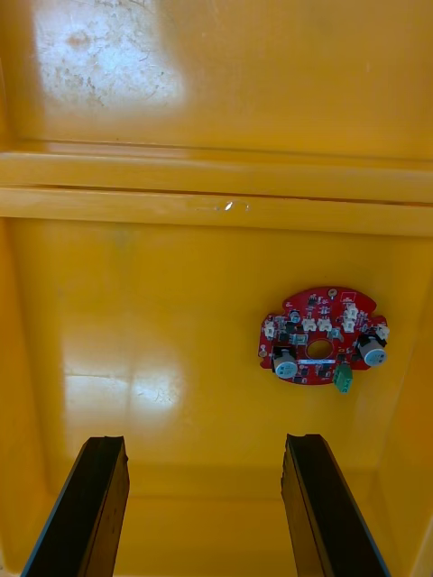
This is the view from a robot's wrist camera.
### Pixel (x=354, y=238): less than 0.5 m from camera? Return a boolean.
true

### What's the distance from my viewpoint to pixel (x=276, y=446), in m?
approx. 0.311 m

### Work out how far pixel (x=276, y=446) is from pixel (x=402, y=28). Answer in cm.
approx. 31.6 cm

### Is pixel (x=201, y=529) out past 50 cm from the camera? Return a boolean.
false

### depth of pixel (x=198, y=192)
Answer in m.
approx. 0.172 m

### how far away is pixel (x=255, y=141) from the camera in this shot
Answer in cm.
approx. 22.2 cm

